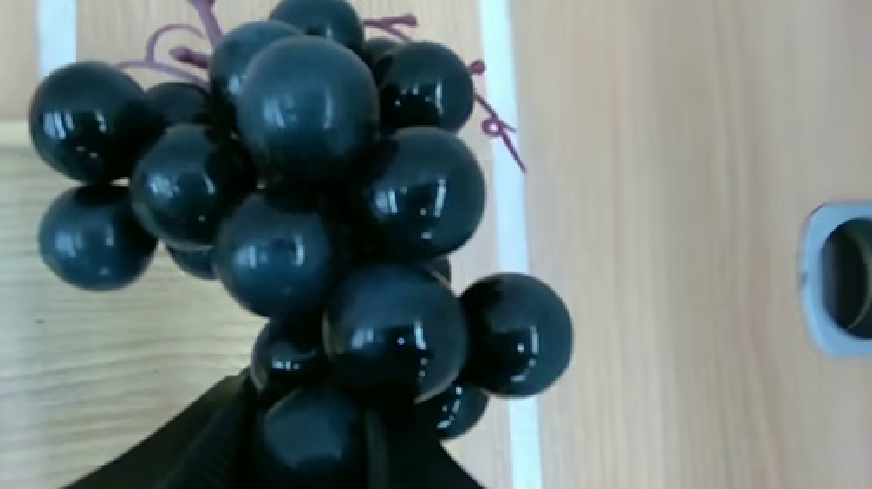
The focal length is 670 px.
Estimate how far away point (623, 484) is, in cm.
27.6
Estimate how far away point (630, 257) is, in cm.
28.2
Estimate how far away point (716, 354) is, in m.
0.29
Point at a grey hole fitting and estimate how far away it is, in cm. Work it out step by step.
Location: (865, 278)
Opposite edges: (867, 202), (867, 354)
Size in the image = 354 - 202 = 152 px
Real size ≈ 7.0 cm
Depth = focal length · real size / size in the image = 670 · 7.0 / 152 = 30.9 cm
